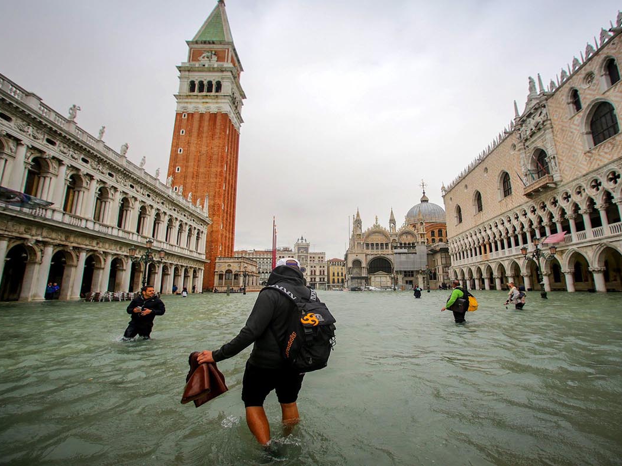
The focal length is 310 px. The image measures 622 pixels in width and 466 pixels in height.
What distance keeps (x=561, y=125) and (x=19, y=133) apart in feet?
109

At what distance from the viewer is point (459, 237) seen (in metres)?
38.7

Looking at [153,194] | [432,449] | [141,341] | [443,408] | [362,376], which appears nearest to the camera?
[432,449]

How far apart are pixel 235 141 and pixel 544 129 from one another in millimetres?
44741

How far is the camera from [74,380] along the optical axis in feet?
14.1

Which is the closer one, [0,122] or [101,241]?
[0,122]

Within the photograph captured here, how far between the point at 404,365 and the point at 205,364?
309 centimetres

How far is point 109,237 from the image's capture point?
76.5 ft

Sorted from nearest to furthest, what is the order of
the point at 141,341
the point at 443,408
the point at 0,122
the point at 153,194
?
the point at 443,408 → the point at 141,341 → the point at 0,122 → the point at 153,194

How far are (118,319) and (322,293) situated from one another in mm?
41843

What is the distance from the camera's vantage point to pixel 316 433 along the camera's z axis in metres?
2.64

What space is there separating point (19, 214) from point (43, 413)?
1788 centimetres

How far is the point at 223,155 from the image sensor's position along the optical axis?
157 ft

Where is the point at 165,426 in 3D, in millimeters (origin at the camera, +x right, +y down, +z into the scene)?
(-1275, 1730, 2939)

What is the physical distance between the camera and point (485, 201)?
32282 millimetres

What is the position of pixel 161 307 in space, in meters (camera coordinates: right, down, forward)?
(-3.13, 1.60, 7.06)

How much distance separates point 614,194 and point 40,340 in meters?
25.3

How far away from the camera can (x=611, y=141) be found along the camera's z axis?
16.4 m

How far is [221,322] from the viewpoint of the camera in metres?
10.1

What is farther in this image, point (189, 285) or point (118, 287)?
point (189, 285)

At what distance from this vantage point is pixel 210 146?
1880 inches

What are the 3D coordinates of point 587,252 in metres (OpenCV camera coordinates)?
(18.40, 1.32, 18.72)

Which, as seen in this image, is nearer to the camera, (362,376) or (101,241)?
(362,376)
